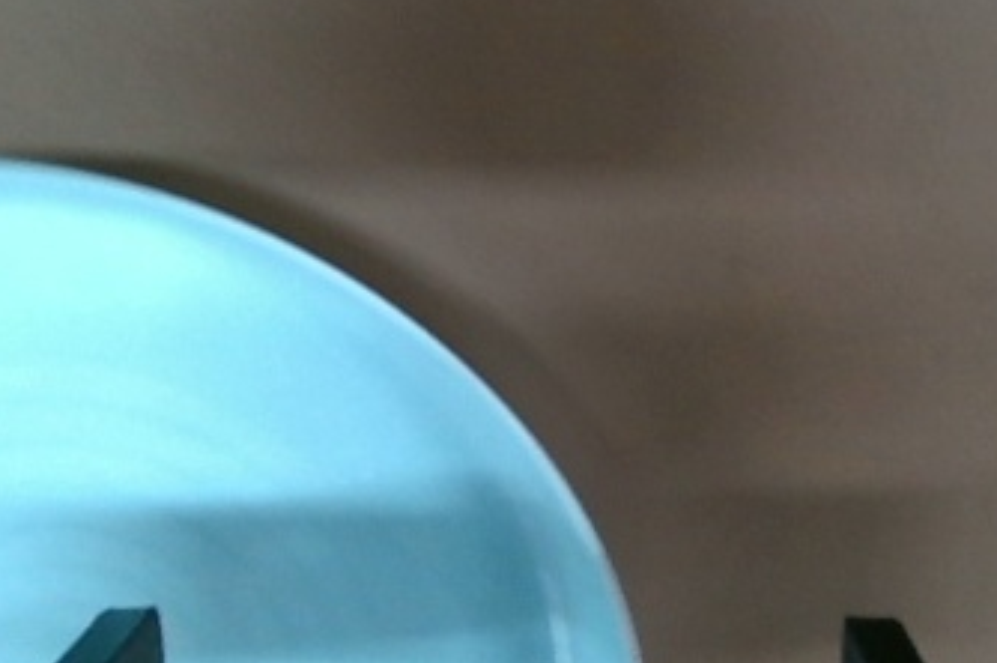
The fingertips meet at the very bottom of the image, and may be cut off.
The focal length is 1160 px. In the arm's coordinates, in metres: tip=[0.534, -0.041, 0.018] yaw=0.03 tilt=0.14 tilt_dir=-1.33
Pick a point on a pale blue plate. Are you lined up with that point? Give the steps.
Pale blue plate: at (76, 491)
Spot straight below the gripper: (516, 576)
Offset right in the image ~ -0.067 m
Offset up in the image ~ 0.016 m
Image right, in the arm's axes = (cos(yaw), sin(yaw)) = (cos(0.03), sin(0.03)) = (1.000, 0.030)
Image up, in the arm's axes = (-sin(yaw), cos(yaw)) = (-0.030, 1.000)
Move = offset right * image right + offset up * image up = -0.067 * (1.000, 0.030) + 0.016 * (-0.030, 1.000) = (-0.067, 0.014) m
Target = tip + move = (0.534, -0.041) + (-0.067, 0.014) = (0.467, -0.027) m
Length of the move = sqrt((-0.067)**2 + 0.014**2) = 0.068 m
Lined up (within 0.02 m)? 0.068 >= 0.02, so no
